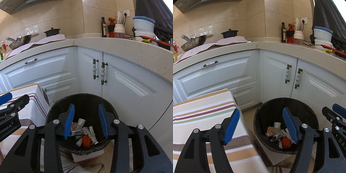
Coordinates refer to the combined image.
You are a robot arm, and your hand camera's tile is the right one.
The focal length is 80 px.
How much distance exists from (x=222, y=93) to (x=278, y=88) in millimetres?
407

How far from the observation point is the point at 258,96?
3.079ft

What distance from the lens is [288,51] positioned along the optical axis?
0.383m

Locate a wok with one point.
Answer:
(194, 42)

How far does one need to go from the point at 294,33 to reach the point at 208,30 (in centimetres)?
101.6

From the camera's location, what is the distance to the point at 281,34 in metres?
0.752

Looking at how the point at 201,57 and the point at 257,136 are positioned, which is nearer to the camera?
the point at 257,136

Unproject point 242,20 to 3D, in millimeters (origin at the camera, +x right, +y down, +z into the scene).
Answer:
(-255, -953, 875)

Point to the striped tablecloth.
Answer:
(186, 119)

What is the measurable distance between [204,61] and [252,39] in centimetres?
68.2

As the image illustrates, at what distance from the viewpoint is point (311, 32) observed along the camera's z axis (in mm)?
605

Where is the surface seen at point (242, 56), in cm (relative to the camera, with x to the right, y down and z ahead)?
(-13.7, -24.8, 62.8)

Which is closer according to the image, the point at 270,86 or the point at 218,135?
the point at 218,135

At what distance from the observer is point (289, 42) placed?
0.778 metres

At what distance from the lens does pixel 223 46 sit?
0.503 meters

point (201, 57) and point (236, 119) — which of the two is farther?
point (201, 57)

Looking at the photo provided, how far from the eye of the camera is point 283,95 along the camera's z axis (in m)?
0.575

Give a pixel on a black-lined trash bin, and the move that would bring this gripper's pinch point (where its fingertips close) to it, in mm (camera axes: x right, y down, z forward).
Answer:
[259,119], offset (0, 108, 210)

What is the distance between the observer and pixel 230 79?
67.1 centimetres

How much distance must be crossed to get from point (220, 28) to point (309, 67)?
113.7 centimetres
